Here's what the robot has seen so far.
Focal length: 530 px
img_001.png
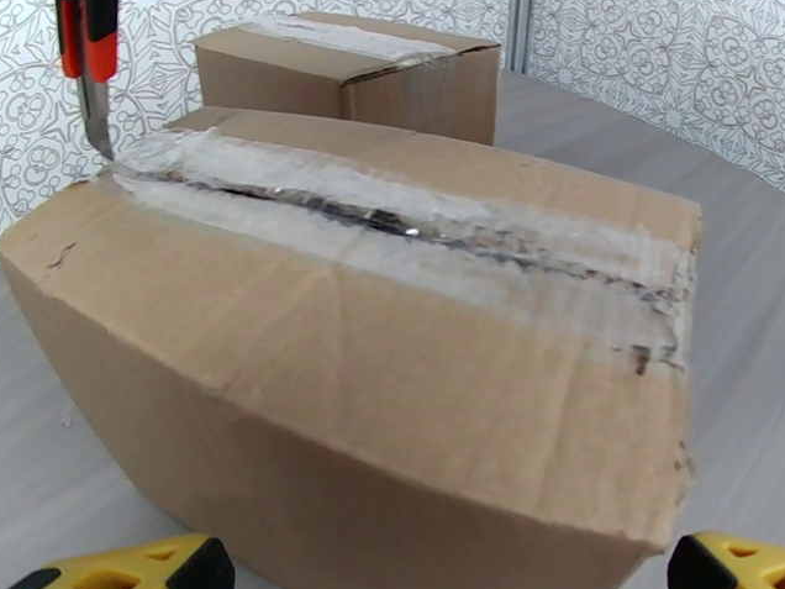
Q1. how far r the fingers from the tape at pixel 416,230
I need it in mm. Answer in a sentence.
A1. The tape at pixel 416,230 sits 89 millimeters from the gripper's fingertips.

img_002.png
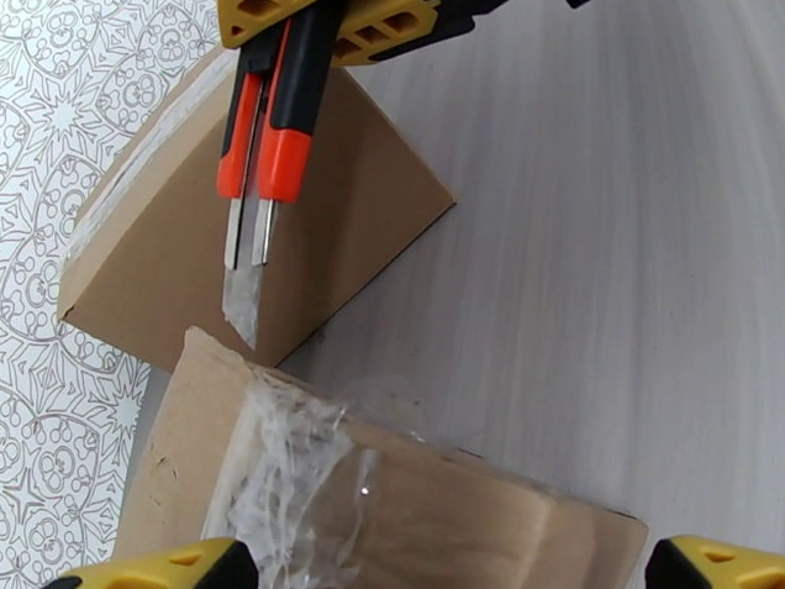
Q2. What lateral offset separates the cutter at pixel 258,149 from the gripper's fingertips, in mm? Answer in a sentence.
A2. The left/right gap between the gripper fingers and the cutter at pixel 258,149 measures 56 millimeters left.

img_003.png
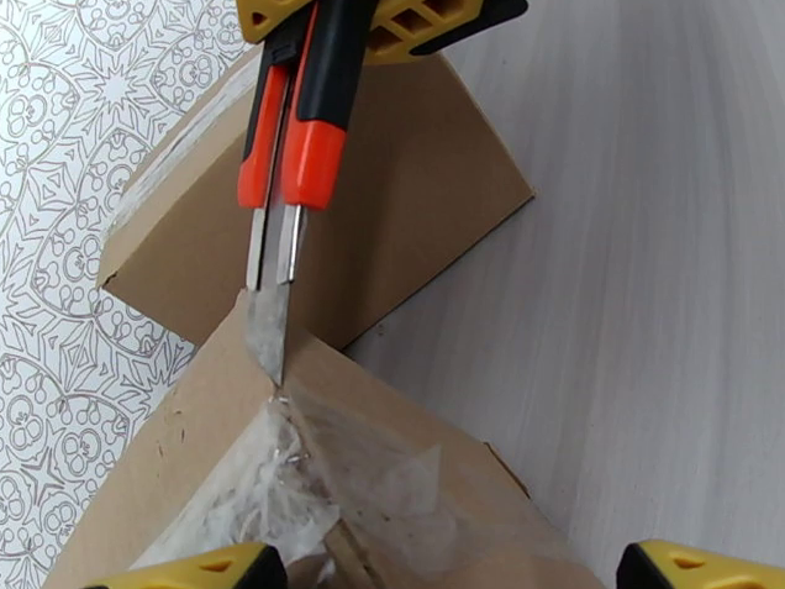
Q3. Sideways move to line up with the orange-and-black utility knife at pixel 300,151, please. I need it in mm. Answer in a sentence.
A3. The lateral offset of the orange-and-black utility knife at pixel 300,151 from the gripper fingertips is 36 millimeters left.

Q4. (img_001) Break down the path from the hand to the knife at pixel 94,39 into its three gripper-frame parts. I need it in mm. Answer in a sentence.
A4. Seen from the gripper's frame, the fingertips reach the knife at pixel 94,39 by moving 128 millimeters left, 115 millimeters up and 103 millimeters forward.

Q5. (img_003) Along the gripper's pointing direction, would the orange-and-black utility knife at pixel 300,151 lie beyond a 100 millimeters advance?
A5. No.

